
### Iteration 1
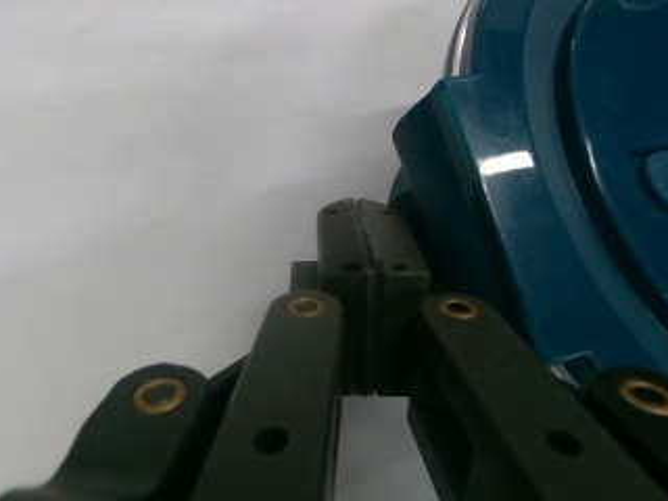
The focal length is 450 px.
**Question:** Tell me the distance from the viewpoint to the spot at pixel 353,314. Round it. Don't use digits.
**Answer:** Three inches

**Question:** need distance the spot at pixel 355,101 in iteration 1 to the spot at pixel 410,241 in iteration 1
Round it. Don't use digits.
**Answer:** Four inches

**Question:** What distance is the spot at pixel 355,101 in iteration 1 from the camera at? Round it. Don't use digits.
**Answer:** Seven inches


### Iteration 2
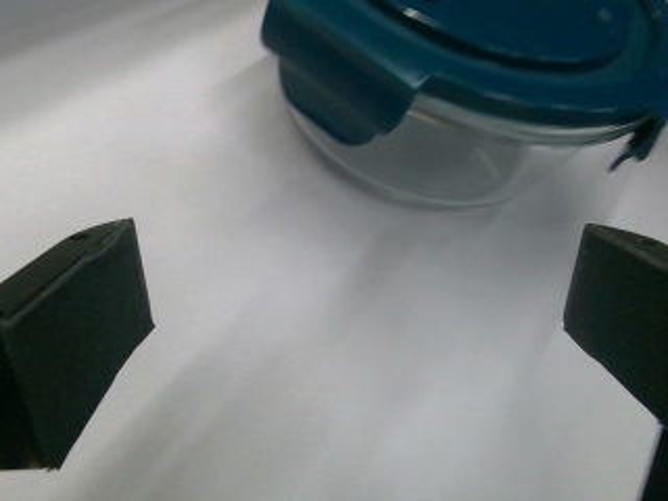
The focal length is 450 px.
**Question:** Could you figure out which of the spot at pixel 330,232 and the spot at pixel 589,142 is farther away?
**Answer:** The spot at pixel 330,232

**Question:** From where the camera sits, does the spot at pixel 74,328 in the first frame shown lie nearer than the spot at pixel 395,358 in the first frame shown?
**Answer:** No

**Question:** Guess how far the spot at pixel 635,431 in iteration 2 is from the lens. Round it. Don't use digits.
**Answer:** Six inches

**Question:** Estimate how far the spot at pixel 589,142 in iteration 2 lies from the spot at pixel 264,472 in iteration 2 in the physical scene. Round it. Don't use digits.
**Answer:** Five inches

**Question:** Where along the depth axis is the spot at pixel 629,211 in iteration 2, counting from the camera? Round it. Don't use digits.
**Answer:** Eight inches

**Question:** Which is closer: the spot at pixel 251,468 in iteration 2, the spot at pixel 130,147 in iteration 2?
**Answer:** The spot at pixel 251,468 in iteration 2

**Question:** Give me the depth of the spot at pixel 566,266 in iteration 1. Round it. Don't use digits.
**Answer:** Three inches

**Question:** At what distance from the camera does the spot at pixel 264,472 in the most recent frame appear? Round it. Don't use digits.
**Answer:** Five inches

